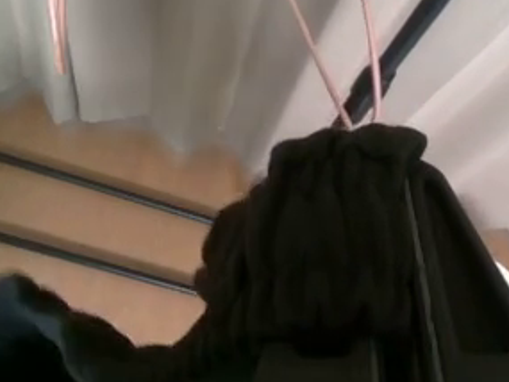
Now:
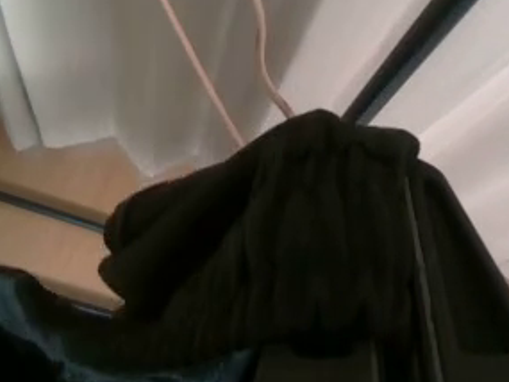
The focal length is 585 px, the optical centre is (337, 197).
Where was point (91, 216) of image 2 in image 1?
[126, 187]
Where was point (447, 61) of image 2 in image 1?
[468, 14]
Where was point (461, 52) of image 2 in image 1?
[482, 4]
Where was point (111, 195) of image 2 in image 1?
[145, 168]
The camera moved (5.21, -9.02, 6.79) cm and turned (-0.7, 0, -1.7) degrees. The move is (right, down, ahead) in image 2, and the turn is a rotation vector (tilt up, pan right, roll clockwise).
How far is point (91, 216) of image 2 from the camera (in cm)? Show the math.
In image 1: (126, 187)
Lens distortion: small
Without the rotation = (126, 187) rotated by (0.7, 0, 1.7) degrees = (126, 174)
Parallax in y = 174 - 216 = -42 px
Pixels from centre = 174 - 197 = -23 px
Depth = (focal length * move down - pixels from centre * move ahead) / parallax = (585 * (-9.02) - (-23) * 6.79) / (-42) = (-5276.7 - (-156.17)) / (-42) = -5120.53 / (-42) = 121.9 cm
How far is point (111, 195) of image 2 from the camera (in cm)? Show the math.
In image 1: (145, 168)
Lens distortion: small
Without the rotation = (145, 168) rotated by (0.7, 0, 1.7) degrees = (146, 155)
Parallax in y = 155 - 195 = -40 px
Pixels from centre = 155 - 197 = -42 px
Depth = (focal length * move down - pixels from centre * move ahead) / parallax = (585 * (-9.02) - (-42) * 6.79) / (-40) = (-5276.7 - (-285.18)) / (-40) = -4991.52 / (-40) = 124.8 cm
